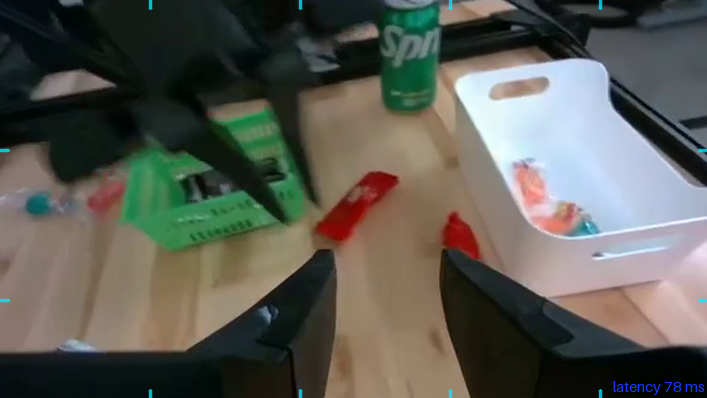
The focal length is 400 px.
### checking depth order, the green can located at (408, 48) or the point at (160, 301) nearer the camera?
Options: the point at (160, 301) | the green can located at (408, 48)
the point at (160, 301)

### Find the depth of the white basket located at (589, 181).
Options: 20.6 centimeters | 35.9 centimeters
35.9 centimeters

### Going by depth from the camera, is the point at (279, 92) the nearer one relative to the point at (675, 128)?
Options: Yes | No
Yes

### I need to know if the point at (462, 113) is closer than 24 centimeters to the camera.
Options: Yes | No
No

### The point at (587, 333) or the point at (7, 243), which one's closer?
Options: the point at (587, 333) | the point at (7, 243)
the point at (587, 333)

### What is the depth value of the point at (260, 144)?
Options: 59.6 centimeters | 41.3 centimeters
41.3 centimeters

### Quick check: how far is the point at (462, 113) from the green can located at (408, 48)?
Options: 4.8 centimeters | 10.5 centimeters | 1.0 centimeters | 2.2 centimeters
10.5 centimeters

